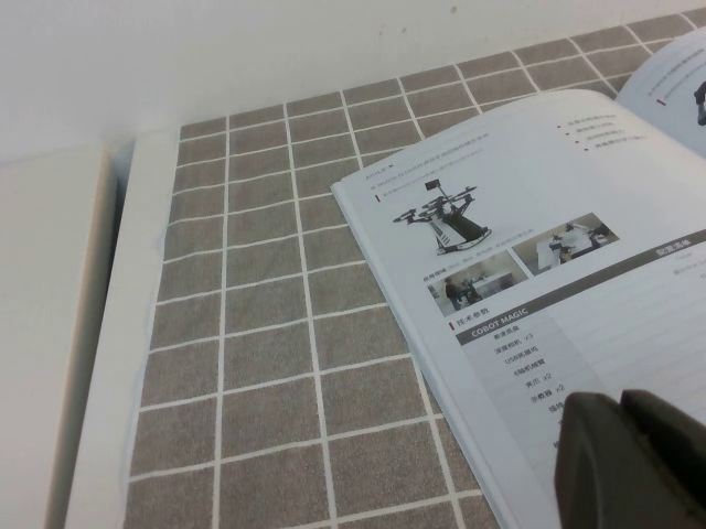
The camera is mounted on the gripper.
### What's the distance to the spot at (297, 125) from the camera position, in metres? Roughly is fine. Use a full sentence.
From where the picture was taken, the spot at (297, 125) is about 0.54 m away.

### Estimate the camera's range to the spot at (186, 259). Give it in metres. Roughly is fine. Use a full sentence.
The depth of the spot at (186, 259) is 0.42 m.

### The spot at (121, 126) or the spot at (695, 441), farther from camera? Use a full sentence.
Seen from the camera, of the spot at (121, 126) and the spot at (695, 441) the further one is the spot at (121, 126).

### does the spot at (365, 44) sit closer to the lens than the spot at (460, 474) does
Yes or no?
No

